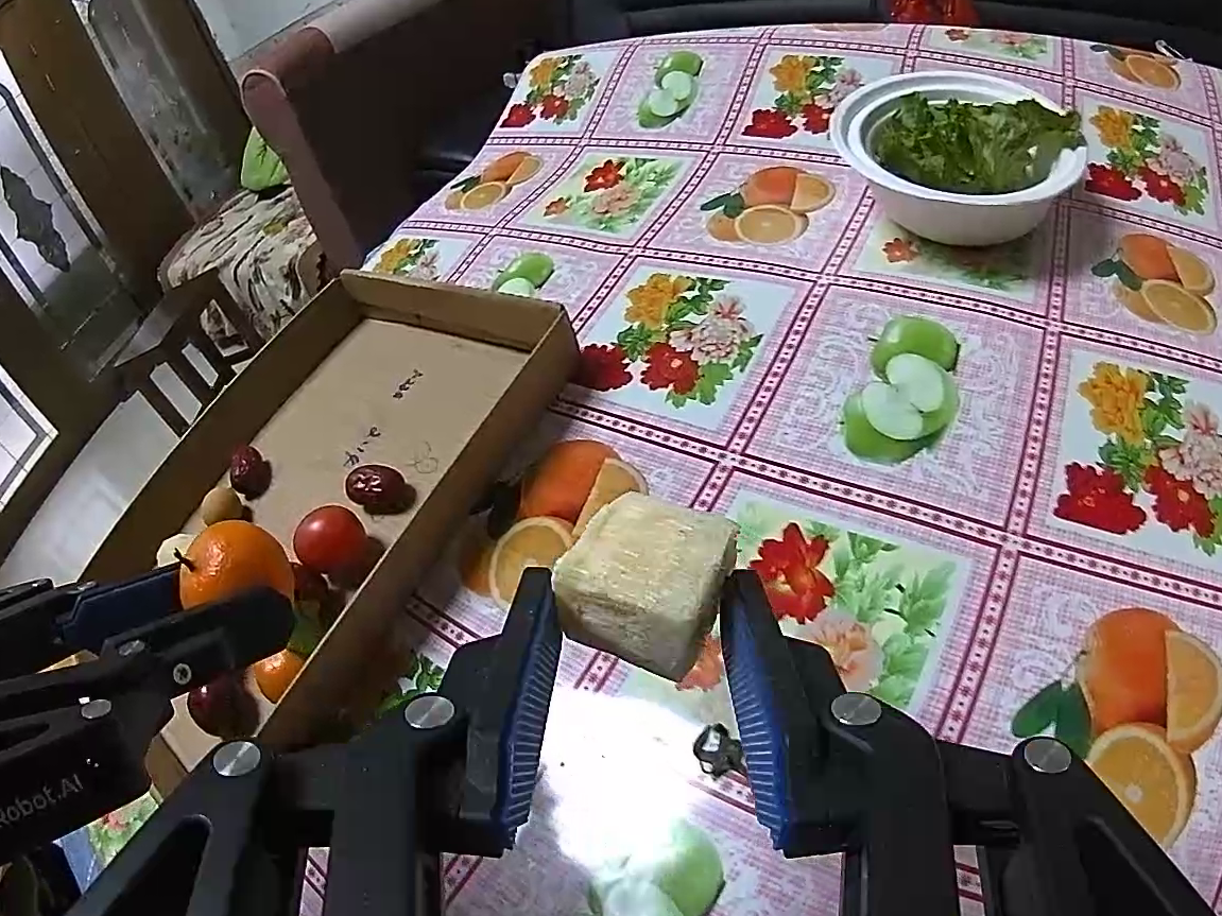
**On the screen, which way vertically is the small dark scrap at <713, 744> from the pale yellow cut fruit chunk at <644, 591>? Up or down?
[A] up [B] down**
[B]

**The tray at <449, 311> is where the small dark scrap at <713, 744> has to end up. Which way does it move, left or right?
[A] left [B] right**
[A]

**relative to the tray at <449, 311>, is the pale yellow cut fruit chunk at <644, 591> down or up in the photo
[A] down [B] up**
[A]

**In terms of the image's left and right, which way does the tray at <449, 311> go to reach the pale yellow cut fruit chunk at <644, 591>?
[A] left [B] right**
[B]

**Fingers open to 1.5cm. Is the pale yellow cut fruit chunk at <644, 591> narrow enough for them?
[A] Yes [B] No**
[B]

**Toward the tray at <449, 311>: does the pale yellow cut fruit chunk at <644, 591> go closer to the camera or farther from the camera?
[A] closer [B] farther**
[B]

